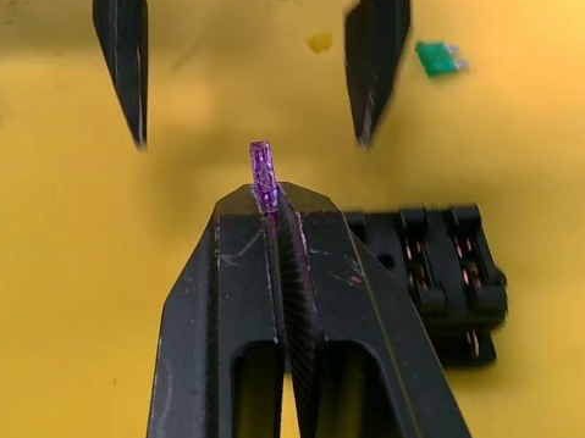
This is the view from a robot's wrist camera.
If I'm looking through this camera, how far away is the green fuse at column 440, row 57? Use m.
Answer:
0.202 meters
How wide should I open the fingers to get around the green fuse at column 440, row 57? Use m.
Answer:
0.020 meters
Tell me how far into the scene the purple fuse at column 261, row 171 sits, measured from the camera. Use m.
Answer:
0.105 meters
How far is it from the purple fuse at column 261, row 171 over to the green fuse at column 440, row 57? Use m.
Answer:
0.136 meters
